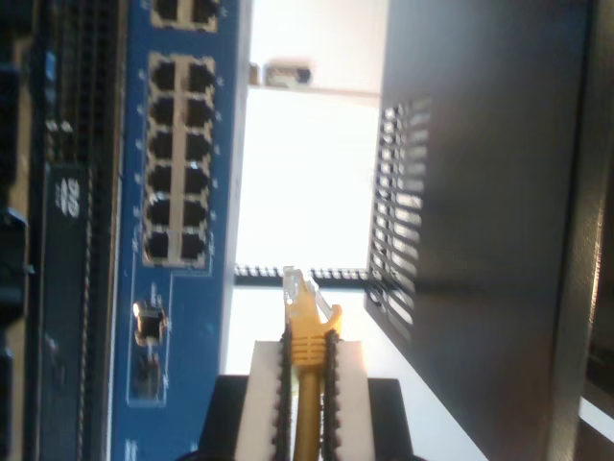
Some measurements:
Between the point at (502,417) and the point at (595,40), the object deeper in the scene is the point at (502,417).
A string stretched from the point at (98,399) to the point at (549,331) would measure 8 inches.
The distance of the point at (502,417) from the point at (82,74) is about 11 inches.
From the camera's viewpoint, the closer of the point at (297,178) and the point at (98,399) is the point at (98,399).
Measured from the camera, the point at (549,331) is 11 inches away.
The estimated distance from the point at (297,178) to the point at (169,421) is 32 inches.
